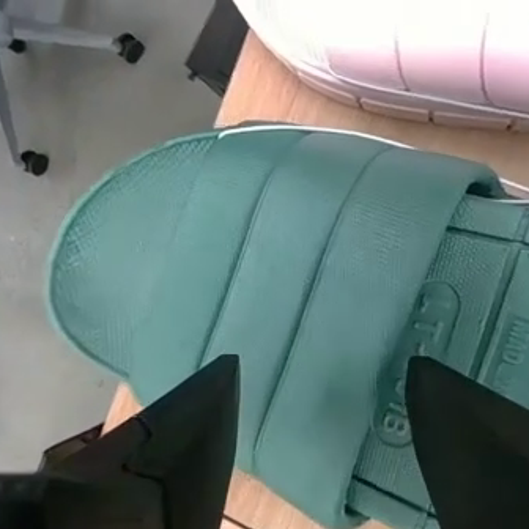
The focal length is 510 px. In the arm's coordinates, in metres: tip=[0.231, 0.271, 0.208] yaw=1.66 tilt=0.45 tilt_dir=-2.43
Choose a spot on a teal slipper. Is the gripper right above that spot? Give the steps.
Teal slipper: pixel (292, 270)
Where the gripper would land: (342, 365)
Gap right in the picture ≈ -0.014 m
Gap up in the picture ≈ 0.024 m
Picture right, in the arm's axes = (cos(yaw), sin(yaw)) = (cos(1.66), sin(1.66)) = (-0.089, 0.996)
Picture up, in the arm's axes = (-sin(yaw), cos(yaw)) = (-0.996, -0.089)
Move = gap right × picture right + gap up × picture up = -0.014 × (-0.089, 0.996) + 0.024 × (-0.996, -0.089) = (-0.023, -0.016) m
Goal = tip + move = (0.231, 0.271) + (-0.023, -0.016) = (0.208, 0.255) m
Distance to move = √((-0.023)² + (-0.016)²) = 0.028 m
Lined up (within 0.02 m)? 0.028 ≥ 0.02, so no
